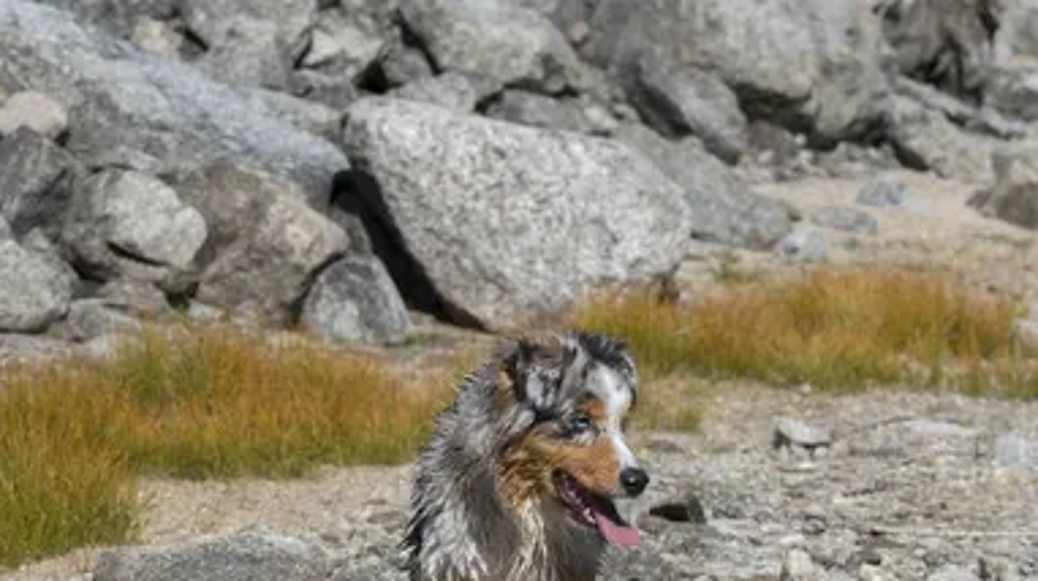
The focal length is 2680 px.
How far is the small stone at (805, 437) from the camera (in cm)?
1446.1
